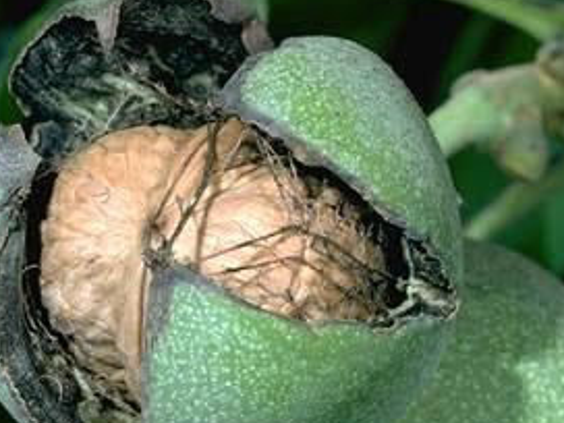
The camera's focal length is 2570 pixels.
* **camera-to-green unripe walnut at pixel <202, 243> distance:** 0.261 metres
